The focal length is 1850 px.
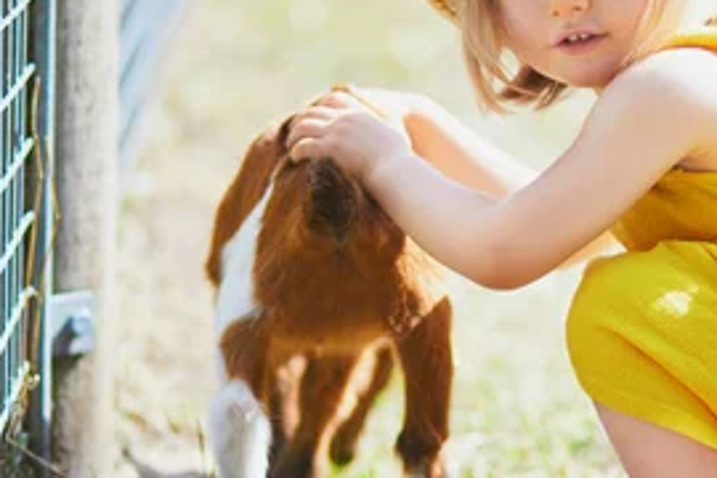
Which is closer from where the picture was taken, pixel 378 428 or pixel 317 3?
pixel 378 428

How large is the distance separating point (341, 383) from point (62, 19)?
759mm

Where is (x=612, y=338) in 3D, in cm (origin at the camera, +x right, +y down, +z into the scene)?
(36, 14, 262)

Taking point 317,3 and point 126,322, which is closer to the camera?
point 126,322

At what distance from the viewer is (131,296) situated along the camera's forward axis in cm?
458

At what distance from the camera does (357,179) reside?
8.89 ft

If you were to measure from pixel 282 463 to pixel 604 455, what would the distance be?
2.83 ft

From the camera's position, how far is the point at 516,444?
3.89 meters

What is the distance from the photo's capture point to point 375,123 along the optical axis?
276 centimetres

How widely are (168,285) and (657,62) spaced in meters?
2.30

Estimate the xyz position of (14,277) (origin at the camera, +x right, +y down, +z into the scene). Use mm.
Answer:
(-536, 61, 2940)

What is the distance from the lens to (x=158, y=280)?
15.4ft

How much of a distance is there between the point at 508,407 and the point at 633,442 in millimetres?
1472

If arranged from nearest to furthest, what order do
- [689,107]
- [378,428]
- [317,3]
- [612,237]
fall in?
1. [689,107]
2. [612,237]
3. [378,428]
4. [317,3]

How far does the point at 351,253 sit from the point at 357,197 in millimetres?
84

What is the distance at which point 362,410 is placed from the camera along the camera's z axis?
339cm

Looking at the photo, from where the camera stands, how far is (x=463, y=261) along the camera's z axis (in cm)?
262

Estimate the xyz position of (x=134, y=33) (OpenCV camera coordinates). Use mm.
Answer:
(-616, -567, 5173)

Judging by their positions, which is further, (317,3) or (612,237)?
(317,3)

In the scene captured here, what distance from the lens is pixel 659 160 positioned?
8.50ft

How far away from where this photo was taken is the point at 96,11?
3137 millimetres

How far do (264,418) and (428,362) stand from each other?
27 centimetres

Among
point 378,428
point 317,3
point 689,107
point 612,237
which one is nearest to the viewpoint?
point 689,107
